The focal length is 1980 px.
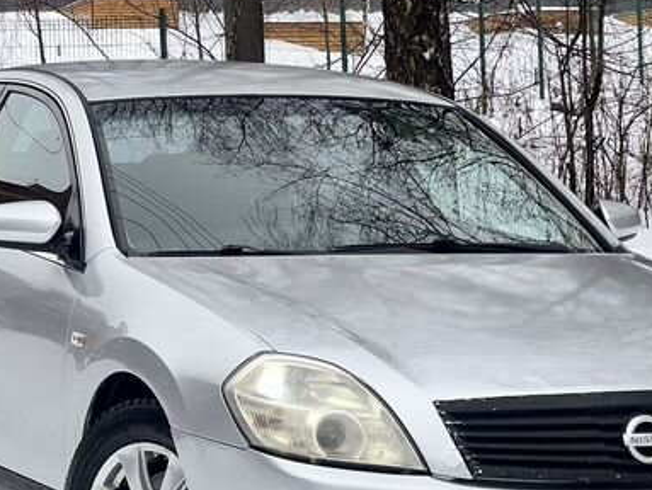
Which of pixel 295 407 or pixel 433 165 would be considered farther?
pixel 433 165

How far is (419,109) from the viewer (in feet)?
20.6

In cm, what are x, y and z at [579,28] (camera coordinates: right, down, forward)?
(178, -153, 1395)

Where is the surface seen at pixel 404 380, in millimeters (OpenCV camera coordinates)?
(174, 300, 4380)

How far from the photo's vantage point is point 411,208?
5.63m

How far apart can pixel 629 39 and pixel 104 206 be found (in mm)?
12471

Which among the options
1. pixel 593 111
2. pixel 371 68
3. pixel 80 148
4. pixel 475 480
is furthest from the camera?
pixel 371 68

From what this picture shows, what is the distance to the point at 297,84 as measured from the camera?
6.17 m

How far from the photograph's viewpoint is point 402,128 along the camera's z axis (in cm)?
608

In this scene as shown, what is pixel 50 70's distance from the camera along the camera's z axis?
6246mm

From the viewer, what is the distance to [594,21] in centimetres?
1464

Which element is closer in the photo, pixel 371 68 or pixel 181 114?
pixel 181 114

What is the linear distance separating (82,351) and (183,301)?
0.43 m

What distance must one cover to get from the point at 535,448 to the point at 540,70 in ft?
48.8

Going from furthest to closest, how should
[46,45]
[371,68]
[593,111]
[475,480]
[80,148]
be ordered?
[46,45] > [371,68] > [593,111] > [80,148] > [475,480]

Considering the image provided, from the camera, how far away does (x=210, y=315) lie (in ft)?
15.4

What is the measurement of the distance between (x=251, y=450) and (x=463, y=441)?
48cm

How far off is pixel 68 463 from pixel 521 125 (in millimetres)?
14054

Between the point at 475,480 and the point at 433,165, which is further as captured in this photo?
the point at 433,165

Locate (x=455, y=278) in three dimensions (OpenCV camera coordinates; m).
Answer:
(0.34, 0.09, 5.12)

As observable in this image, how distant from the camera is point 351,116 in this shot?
6.02 m

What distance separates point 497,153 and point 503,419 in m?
1.96

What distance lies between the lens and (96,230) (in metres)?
5.32
